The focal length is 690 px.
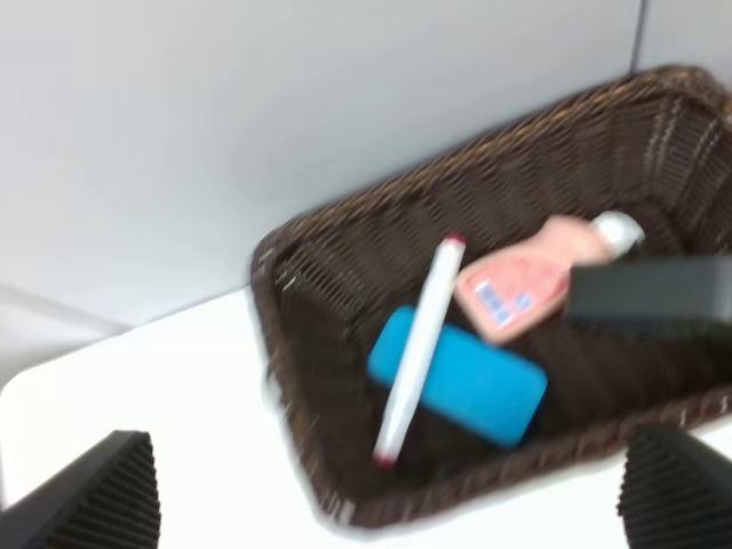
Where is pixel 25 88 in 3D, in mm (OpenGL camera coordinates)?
(-145, 79, -292)

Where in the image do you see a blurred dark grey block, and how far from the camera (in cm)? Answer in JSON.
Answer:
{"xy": [652, 292], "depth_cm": 35.7}

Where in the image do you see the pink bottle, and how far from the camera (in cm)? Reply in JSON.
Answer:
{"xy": [520, 280], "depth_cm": 43.0}

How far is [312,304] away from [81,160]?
0.171 meters

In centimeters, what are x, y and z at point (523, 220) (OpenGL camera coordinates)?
(9.8, 3.9, -45.5)

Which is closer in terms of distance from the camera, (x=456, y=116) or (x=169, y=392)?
(x=456, y=116)

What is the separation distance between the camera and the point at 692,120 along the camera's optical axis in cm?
39.0

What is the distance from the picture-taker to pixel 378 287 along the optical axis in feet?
1.598

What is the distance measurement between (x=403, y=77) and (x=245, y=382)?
10.10 inches

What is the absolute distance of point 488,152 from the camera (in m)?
0.402

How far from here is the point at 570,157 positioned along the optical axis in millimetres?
416

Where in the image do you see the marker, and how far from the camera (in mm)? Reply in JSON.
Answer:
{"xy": [420, 349], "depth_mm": 424}

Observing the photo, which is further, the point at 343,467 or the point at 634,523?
the point at 343,467

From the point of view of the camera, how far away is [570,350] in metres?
0.440

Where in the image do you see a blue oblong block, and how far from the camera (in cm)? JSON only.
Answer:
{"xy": [475, 395], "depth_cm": 42.9}

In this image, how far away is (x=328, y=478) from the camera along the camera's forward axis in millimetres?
378

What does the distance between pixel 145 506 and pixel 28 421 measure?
1.634ft

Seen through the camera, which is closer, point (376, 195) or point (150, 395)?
point (376, 195)

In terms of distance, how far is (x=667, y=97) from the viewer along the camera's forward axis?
15.27 inches

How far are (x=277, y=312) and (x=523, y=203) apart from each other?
17.0 centimetres

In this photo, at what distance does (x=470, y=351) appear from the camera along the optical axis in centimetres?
43.5
